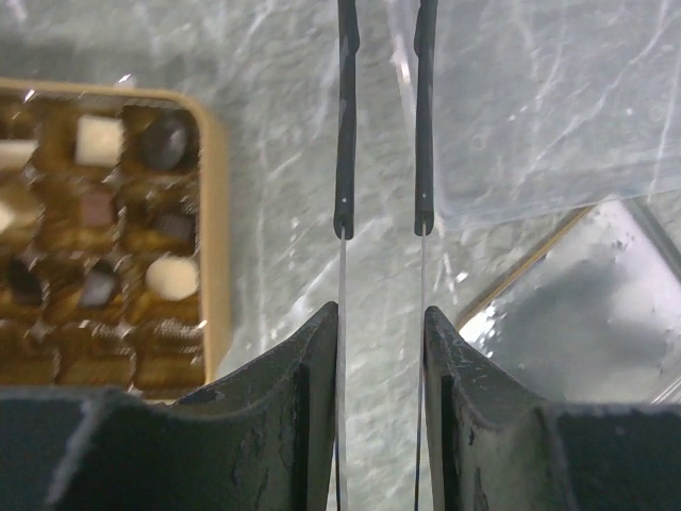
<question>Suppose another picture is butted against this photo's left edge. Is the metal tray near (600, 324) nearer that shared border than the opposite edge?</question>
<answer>no</answer>
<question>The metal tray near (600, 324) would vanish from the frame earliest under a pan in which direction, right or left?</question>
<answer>left</answer>
